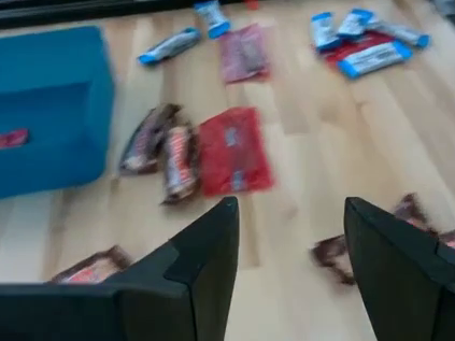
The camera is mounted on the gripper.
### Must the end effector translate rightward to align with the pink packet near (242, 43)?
No

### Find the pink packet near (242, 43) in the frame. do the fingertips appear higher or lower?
In the frame, the fingertips appear lower than the pink packet near (242, 43).

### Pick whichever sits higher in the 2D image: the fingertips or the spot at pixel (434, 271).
In the 2D image, the fingertips appear higher than the spot at pixel (434, 271).

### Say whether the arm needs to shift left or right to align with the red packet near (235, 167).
Left!

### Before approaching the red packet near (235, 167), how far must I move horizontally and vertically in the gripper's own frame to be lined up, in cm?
It's 3.6 centimetres left and 7.2 centimetres down.

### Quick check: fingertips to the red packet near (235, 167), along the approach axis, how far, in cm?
Something like 20.7 centimetres.

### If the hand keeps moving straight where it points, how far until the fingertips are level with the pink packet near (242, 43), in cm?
That'd be 39.3 centimetres.

